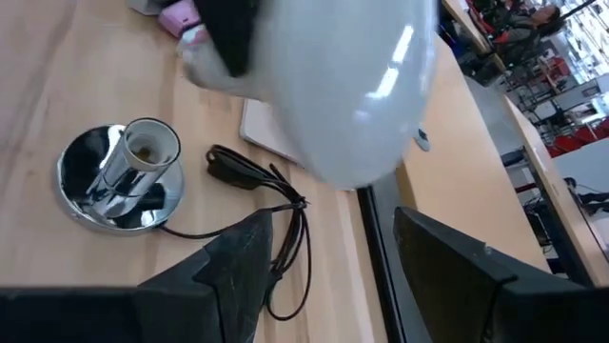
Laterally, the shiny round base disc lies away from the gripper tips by 0.19 m to the left.
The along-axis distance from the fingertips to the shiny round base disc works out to 0.15 m.
